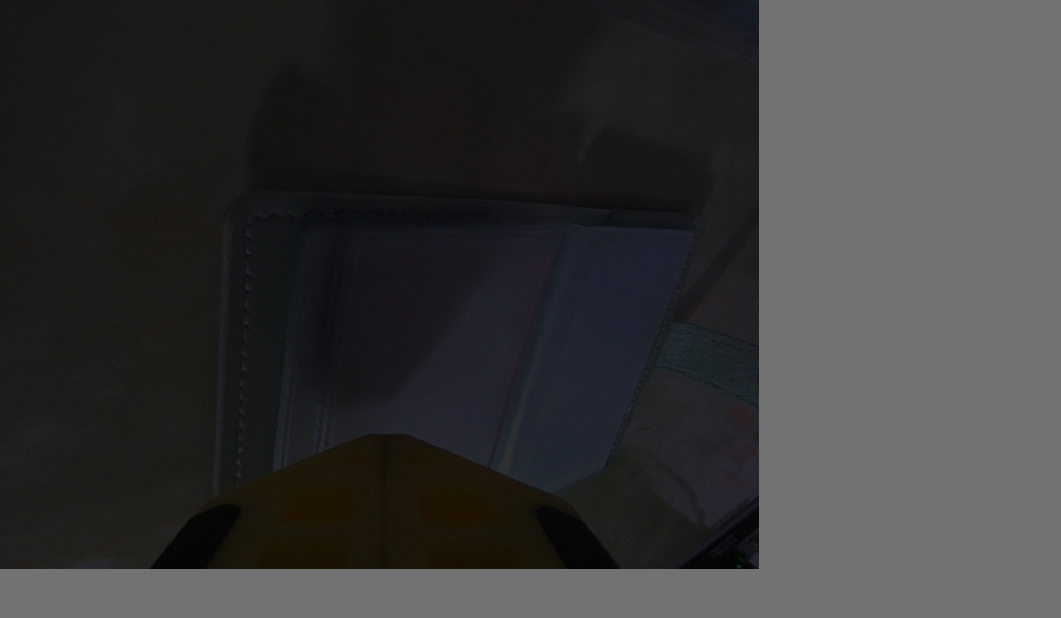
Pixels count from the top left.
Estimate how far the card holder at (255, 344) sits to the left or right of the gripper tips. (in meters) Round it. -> It's 0.02m left.
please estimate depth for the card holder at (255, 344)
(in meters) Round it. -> Maybe 0.08m.
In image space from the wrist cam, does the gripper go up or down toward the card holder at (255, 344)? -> Shift up.
